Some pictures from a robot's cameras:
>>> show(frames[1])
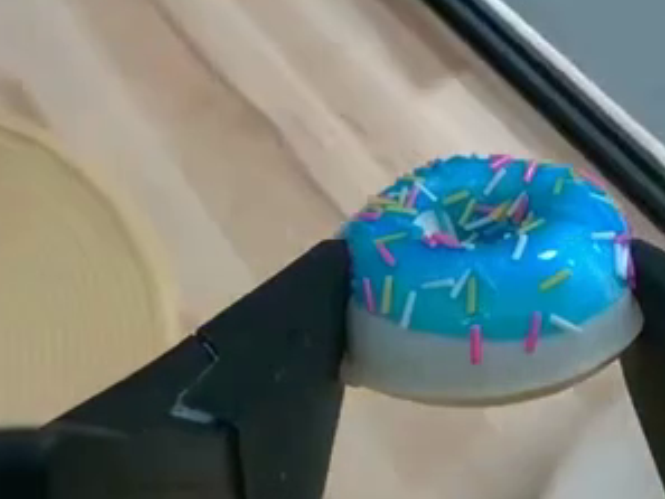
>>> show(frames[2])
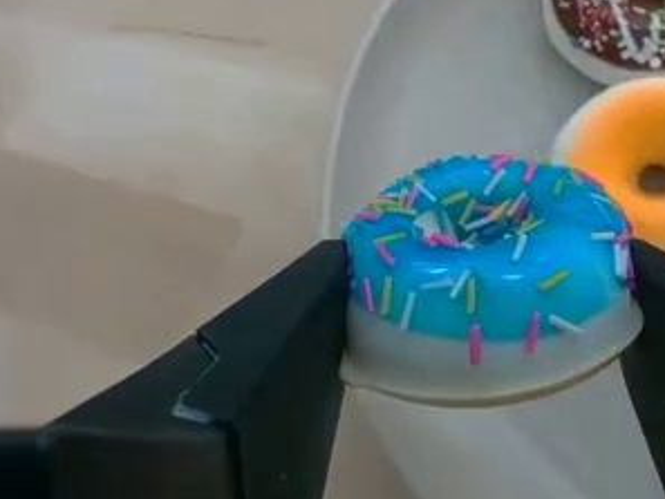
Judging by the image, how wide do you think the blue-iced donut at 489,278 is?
1.4 inches or so.
